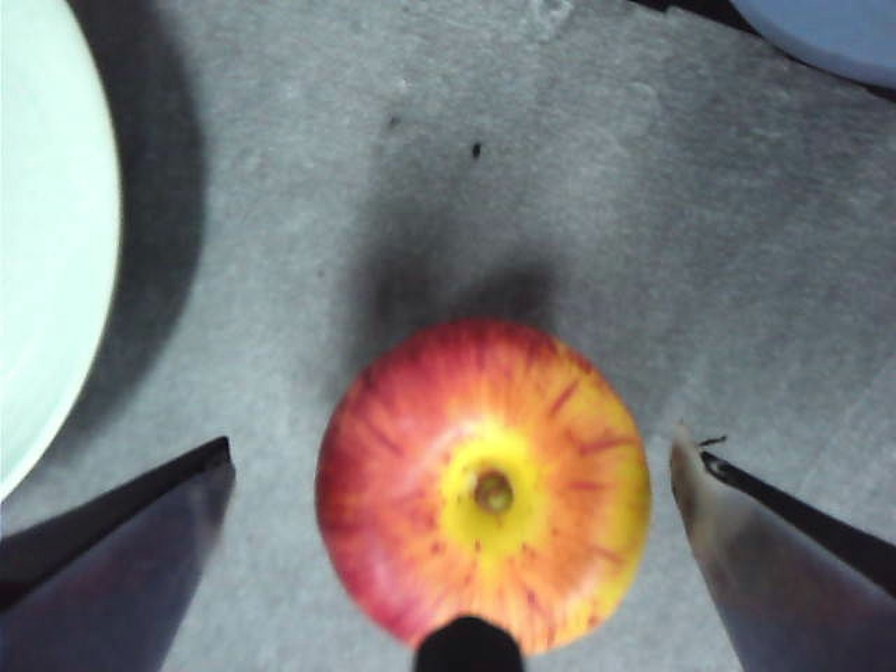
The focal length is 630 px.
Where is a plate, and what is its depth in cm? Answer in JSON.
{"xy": [60, 220], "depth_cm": 17.5}
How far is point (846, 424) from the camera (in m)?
0.181
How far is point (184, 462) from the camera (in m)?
0.114
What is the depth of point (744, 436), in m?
0.181
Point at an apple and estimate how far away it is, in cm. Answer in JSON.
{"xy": [483, 483], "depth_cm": 12.0}
